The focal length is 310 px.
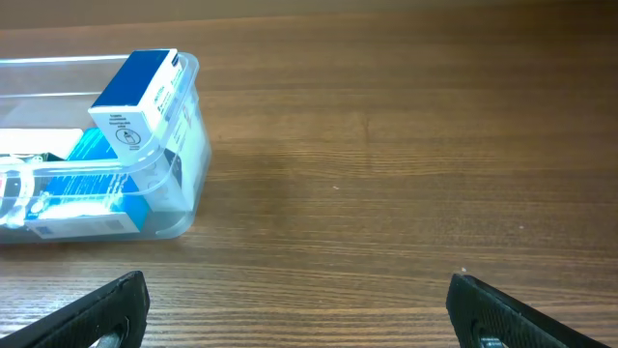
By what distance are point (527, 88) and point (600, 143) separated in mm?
103

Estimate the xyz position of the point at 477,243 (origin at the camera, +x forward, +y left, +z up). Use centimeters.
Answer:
(24.4, -13.5, -5.5)

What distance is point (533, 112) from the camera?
0.35m

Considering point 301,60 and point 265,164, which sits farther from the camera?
point 301,60

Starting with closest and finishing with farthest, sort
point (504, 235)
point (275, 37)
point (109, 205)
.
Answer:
point (109, 205), point (504, 235), point (275, 37)

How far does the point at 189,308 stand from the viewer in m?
0.22

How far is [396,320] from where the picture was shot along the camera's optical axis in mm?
209

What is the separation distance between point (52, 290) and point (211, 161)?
16.1 cm

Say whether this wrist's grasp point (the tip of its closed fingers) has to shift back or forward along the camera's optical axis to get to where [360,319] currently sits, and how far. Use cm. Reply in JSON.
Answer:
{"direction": "forward", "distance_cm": 11.6}

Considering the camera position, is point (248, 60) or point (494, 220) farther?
point (248, 60)

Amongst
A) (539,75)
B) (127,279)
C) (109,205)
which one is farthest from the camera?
(539,75)

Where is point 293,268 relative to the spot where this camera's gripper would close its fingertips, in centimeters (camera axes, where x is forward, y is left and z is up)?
(14.2, 1.0, -3.7)

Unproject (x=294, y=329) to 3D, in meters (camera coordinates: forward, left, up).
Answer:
(0.208, 0.007, -0.104)

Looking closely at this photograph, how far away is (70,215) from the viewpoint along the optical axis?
22.1 cm

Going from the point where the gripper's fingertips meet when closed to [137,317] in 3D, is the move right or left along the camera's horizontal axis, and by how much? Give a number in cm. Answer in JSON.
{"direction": "left", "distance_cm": 4.8}

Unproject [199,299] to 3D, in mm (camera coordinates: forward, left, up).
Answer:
(224, 77, -91)

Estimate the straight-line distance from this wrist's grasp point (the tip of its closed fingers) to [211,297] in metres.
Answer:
0.16

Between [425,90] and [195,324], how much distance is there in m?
0.35

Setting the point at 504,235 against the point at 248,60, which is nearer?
the point at 504,235

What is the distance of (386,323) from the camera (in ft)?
0.68

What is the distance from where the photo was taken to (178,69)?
0.776ft

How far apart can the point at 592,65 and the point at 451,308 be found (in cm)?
49.3

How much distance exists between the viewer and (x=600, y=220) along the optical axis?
0.832ft

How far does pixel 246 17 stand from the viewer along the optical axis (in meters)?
0.55

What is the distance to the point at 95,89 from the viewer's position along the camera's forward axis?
10.67 inches

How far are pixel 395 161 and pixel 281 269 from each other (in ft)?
0.50

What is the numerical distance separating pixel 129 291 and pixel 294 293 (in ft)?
0.51
